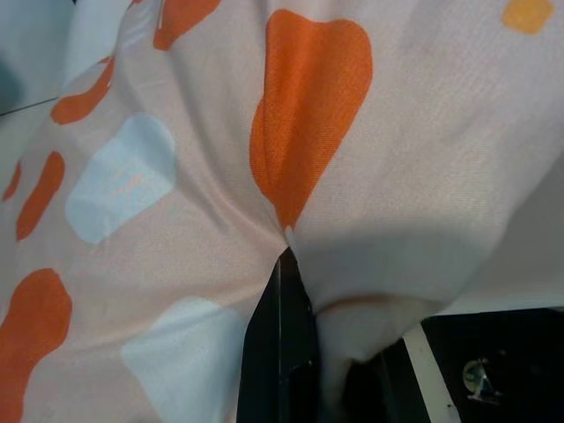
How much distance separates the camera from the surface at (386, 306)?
6.6 cm

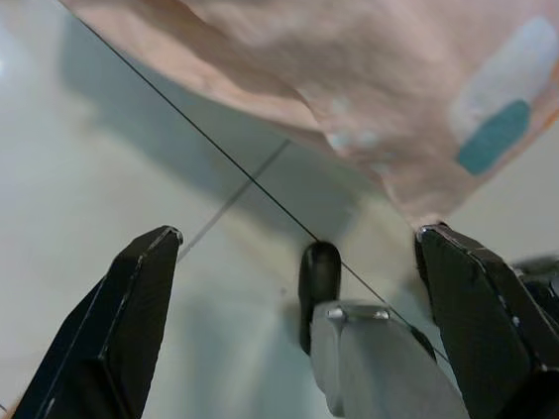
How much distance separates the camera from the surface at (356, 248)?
67.6 cm

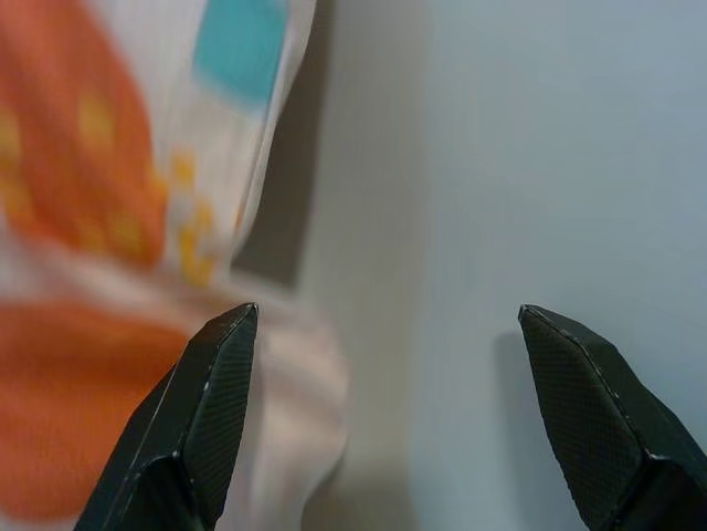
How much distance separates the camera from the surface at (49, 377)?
9.3 cm

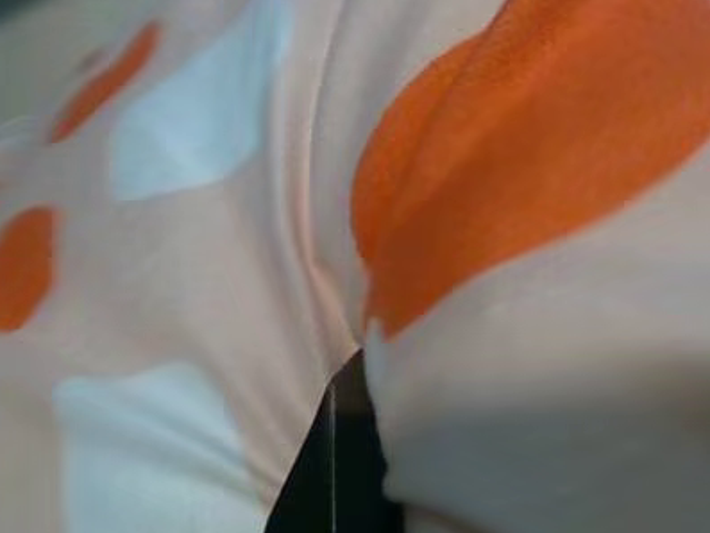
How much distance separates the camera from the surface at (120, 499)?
10.2 cm

